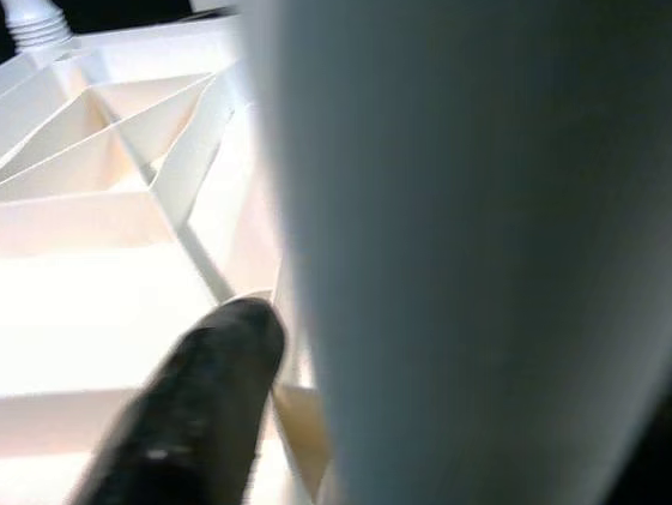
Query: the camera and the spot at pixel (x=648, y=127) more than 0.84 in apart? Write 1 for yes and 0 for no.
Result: 1
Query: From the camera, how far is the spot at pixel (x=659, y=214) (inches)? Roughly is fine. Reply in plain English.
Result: Looks like 2 in.
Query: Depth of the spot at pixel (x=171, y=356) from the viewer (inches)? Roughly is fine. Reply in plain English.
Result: It's roughly 3 in from the lens.
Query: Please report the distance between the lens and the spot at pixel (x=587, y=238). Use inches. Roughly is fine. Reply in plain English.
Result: 2 in, roughly.
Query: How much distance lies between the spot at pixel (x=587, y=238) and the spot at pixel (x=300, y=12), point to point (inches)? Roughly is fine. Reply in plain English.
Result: Estimated: 2 in.
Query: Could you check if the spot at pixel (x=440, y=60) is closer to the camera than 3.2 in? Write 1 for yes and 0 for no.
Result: 1
